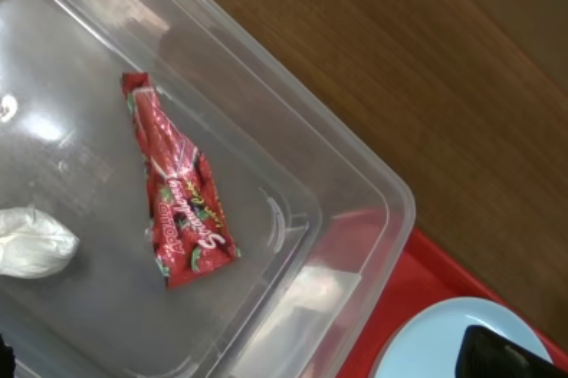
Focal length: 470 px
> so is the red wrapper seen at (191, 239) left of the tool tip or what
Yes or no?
yes
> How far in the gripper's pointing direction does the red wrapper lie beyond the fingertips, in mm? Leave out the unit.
180
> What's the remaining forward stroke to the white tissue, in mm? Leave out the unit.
137
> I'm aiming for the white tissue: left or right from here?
left
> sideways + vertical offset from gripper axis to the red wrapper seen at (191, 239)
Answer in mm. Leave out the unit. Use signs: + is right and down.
[-28, 88]
